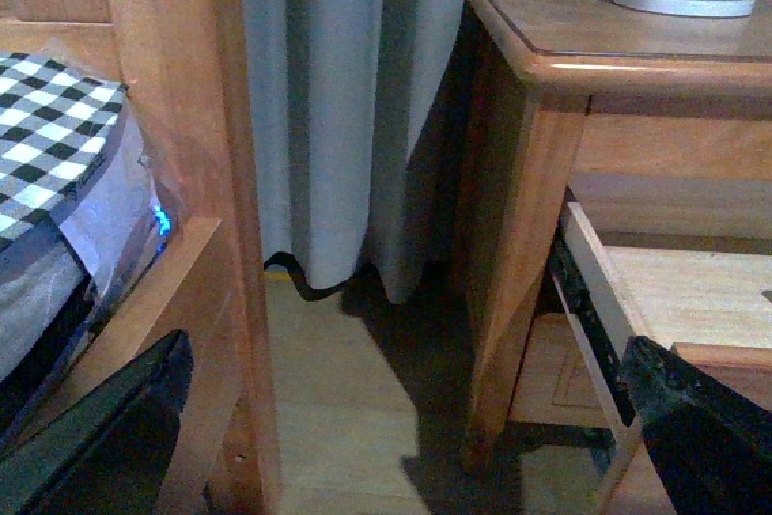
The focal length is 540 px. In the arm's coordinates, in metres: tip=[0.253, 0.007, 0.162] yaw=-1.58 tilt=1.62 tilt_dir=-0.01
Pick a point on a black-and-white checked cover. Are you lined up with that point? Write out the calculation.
Black-and-white checked cover: at (3, 150)
Where the gripper would land, going straight down: below the image
Gap right in the image ≈ -0.166 m
Gap up in the image ≈ 0.152 m
Image right, in the arm's axes = (cos(yaw), sin(yaw)) = (cos(-1.58), sin(-1.58)) = (-0.009, -1.000)
Image up, in the arm's axes = (-sin(yaw), cos(yaw)) = (1.000, -0.009)
Move = gap right * image right + gap up * image up = -0.166 * (-0.009, -1.000) + 0.152 * (1.000, -0.009) = (0.153, 0.165) m
Goal = tip + move = (0.253, 0.007) + (0.153, 0.165) = (0.406, 0.172) m
Length of the move = sqrt(0.153^2 + 0.165^2) = 0.225 m
Lined up (within 0.02 m)? 0.225 >= 0.02, so no
